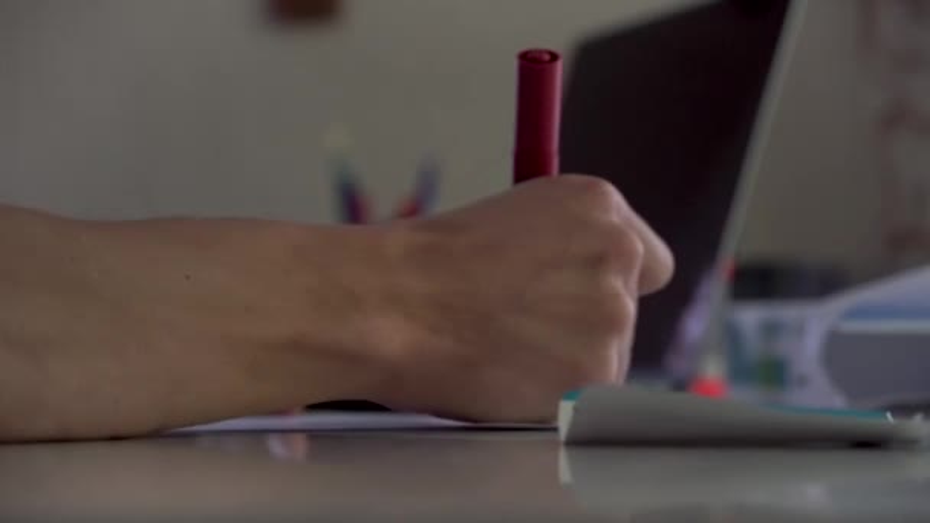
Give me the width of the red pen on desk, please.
16 mm
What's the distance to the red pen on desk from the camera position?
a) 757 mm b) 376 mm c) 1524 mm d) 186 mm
a) 757 mm
